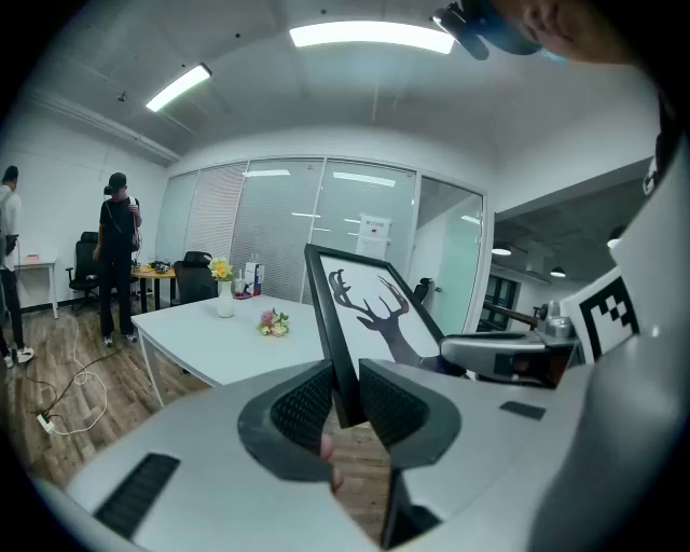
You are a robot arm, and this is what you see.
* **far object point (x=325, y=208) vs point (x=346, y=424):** Point (x=325, y=208).
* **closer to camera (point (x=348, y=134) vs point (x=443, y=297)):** Point (x=348, y=134).
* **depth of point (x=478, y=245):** 5 feet.
